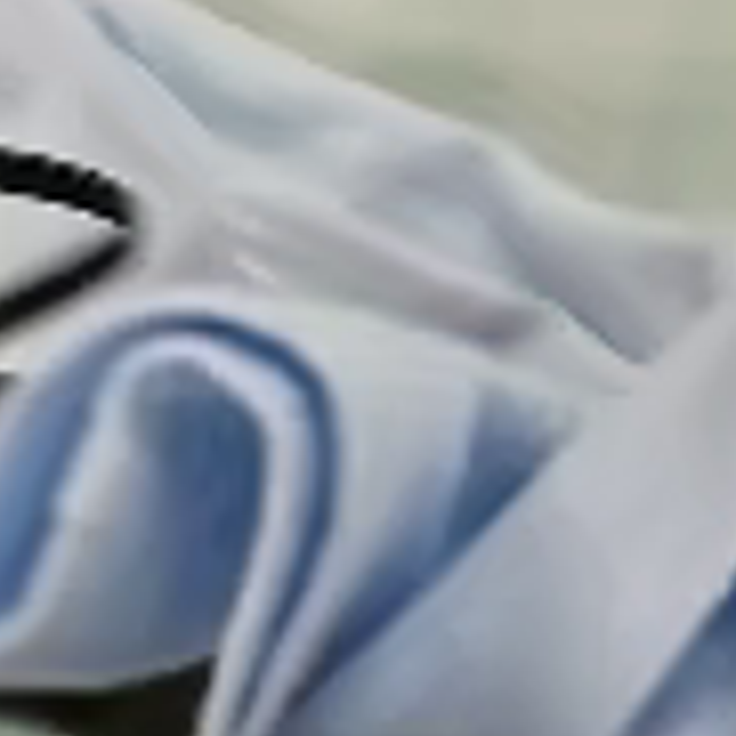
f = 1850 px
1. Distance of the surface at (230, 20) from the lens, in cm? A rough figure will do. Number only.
52
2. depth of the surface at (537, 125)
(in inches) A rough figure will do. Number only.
19
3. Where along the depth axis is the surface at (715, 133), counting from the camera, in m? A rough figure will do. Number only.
0.45
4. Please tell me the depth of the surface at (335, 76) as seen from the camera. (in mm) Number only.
492
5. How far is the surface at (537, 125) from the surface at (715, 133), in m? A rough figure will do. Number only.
0.04
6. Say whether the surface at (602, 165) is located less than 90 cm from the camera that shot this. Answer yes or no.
yes
